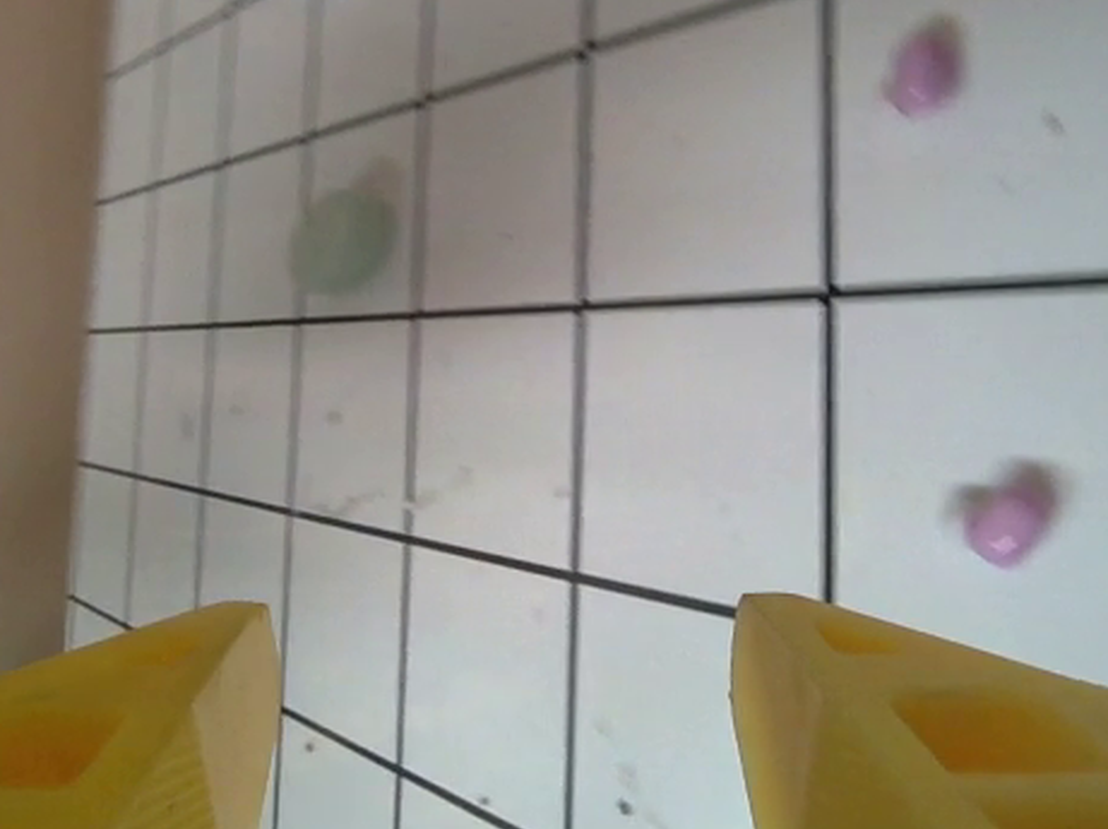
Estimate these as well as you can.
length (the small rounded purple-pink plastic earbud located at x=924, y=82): 2.6 centimeters
